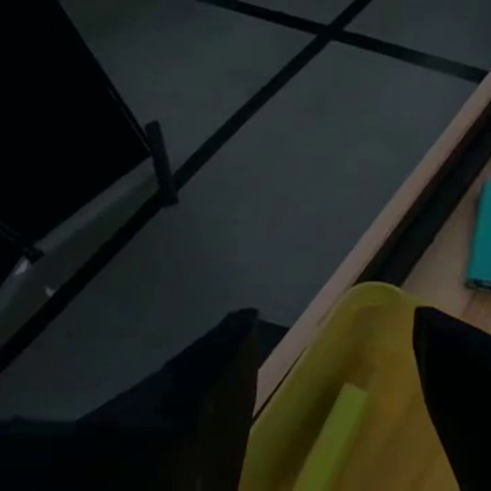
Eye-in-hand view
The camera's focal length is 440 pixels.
The Euclidean distance from the gripper fingertips to the yellow bin seen at x=356, y=408 is 12.7cm.
